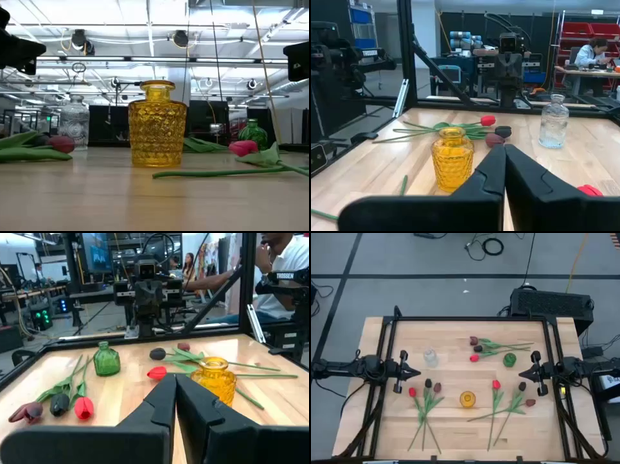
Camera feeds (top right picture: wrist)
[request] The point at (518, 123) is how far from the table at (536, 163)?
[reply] 0.584 metres
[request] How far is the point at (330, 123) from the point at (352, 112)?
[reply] 0.445 metres
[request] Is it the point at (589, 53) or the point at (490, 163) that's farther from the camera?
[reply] the point at (589, 53)
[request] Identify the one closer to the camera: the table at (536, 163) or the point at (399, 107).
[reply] the table at (536, 163)
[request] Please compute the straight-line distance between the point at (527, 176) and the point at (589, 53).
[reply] 3.662 metres
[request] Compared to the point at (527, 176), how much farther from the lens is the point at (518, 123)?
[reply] 0.577 metres
